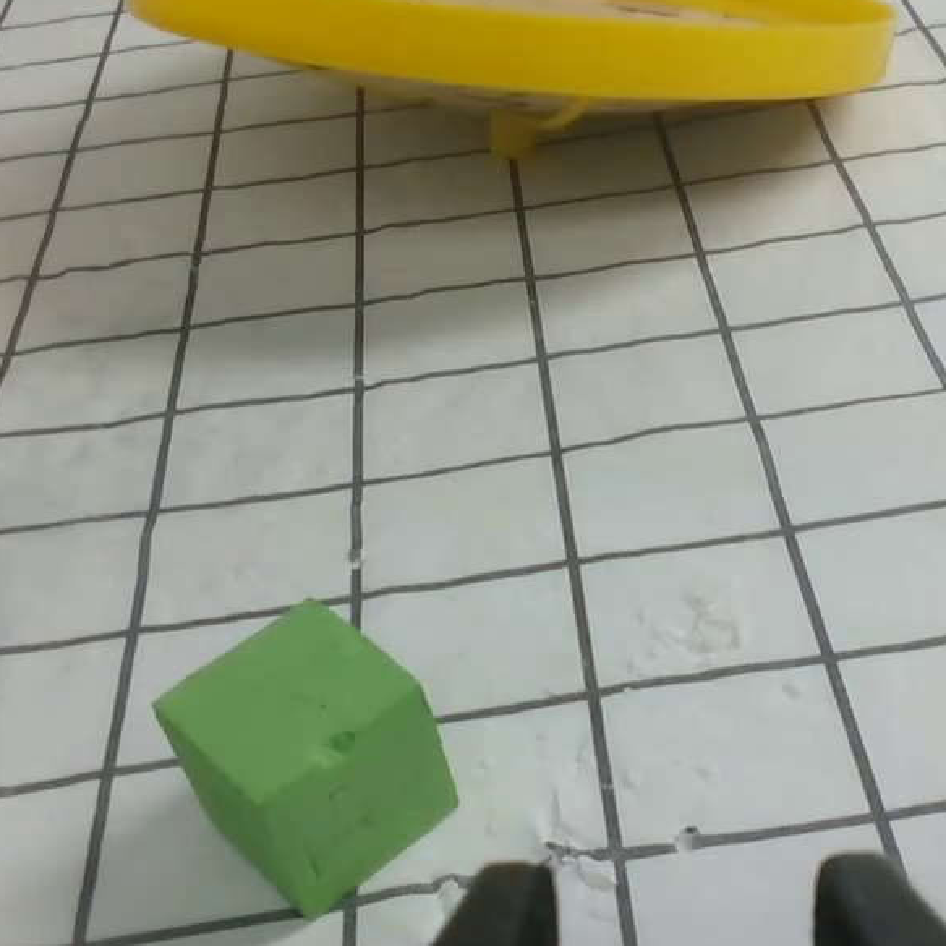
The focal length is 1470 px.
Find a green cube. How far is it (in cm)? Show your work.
Position in the image: (310, 758)
Edges: (238, 645), (392, 859)
Span in the image = √((392 − 238)² + (859 − 645)²) = 264 px
Actual span ≈ 4.8 cm
Distance = focal length × actual span ÷ span in the image = 1470 × 4.8 ÷ 264 = 26.7 cm
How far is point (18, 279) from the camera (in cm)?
44.6
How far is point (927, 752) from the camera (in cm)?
27.8
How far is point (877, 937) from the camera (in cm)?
9.8
